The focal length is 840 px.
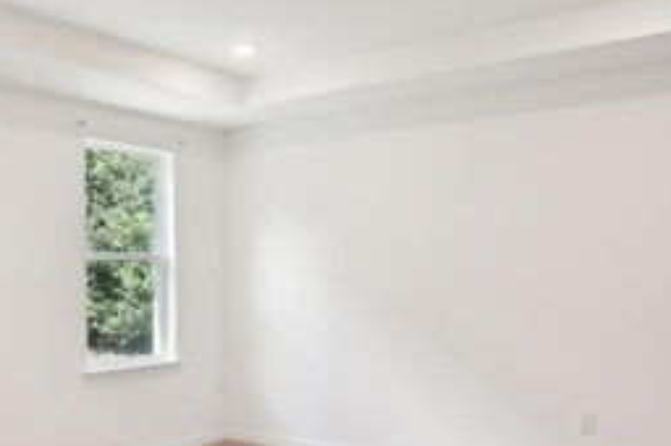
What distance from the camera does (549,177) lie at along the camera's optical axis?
508 centimetres

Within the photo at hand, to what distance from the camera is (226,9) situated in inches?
160

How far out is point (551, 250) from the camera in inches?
199

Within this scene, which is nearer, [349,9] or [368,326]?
[349,9]

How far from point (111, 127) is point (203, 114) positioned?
0.62m

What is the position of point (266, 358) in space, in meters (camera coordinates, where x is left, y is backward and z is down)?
(0.50, -5.96, 0.95)

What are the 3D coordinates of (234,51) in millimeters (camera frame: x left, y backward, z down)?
(580, -4798, -959)

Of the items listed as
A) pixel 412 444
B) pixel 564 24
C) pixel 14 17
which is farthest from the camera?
pixel 412 444

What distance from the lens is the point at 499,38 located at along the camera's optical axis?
464cm

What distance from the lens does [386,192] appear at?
218 inches

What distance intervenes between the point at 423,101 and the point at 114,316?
2.32 m

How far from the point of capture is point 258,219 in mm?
6026

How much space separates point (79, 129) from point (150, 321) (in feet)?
4.72

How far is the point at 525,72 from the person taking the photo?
4.85m

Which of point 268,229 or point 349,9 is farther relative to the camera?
point 268,229

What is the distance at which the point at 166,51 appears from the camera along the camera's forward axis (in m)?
4.72

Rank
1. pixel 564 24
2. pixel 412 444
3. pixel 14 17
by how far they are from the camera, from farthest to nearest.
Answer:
pixel 412 444, pixel 564 24, pixel 14 17

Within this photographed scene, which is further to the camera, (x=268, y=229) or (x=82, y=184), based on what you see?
(x=268, y=229)

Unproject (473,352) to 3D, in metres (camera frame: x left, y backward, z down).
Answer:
(-0.77, -5.23, 0.77)

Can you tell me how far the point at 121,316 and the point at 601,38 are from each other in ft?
10.2

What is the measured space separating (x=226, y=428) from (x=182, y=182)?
183 centimetres

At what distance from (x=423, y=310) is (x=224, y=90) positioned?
182 centimetres

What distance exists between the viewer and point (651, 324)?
4.79 meters
